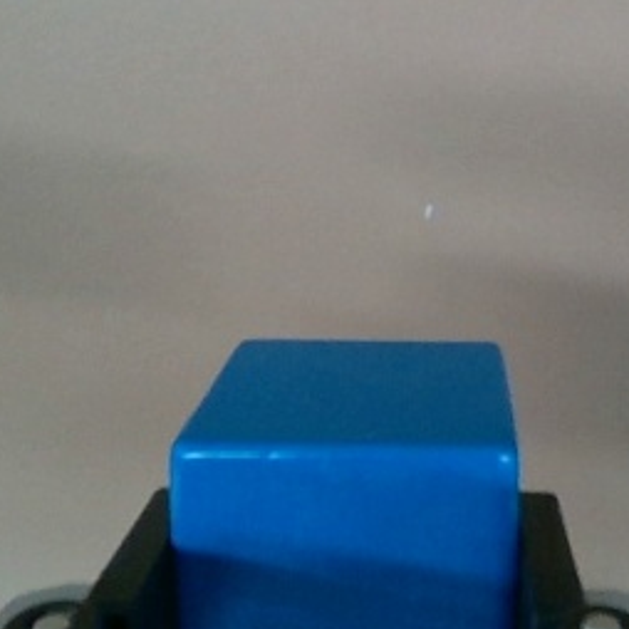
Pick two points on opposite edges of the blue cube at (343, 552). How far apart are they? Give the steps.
Real span ≈ 4.7 cm
Endpoints: (177, 552), (516, 552)
Apparent span = 516 - 177 = 339 px
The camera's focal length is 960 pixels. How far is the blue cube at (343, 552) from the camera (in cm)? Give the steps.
Depth = focal length * real span / apparent span = 960 * 4.7 / 339 = 13.3 cm
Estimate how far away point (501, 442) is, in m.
0.133
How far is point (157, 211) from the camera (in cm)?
33.5
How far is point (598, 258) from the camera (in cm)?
33.5
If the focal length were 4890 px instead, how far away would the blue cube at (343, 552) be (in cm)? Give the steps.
Depth = focal length * real span / apparent span = 4890 * 4.7 / 339 = 67.8 cm
